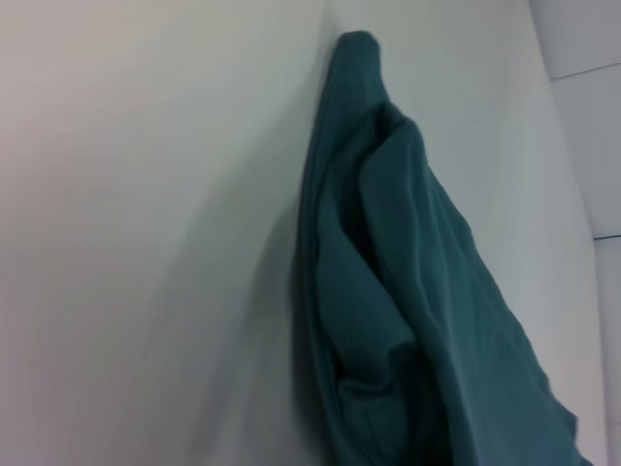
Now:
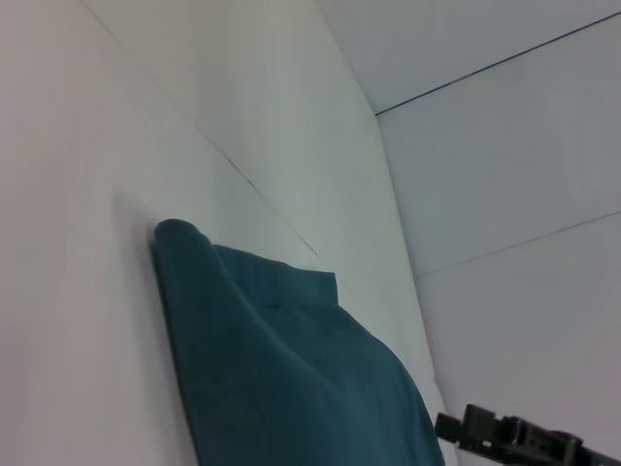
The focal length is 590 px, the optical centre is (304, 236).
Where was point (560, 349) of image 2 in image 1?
out of view
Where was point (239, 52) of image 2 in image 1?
[503, 156]
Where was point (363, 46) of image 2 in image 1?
[600, 168]
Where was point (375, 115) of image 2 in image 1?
[594, 239]
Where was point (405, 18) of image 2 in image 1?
out of view
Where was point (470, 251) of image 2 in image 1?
out of view
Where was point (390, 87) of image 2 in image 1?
[618, 215]
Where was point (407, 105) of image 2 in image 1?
out of view
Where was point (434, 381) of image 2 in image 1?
out of view
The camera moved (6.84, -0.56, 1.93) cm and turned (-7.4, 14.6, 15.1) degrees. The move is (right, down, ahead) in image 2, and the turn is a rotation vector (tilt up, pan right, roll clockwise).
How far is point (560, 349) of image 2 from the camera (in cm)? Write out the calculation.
Match in image 1: out of view, so can't triangulate
Depth ≈ 84.5 cm
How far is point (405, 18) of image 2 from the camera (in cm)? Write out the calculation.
Match in image 1: out of view, so can't triangulate
Depth ≈ 101.5 cm
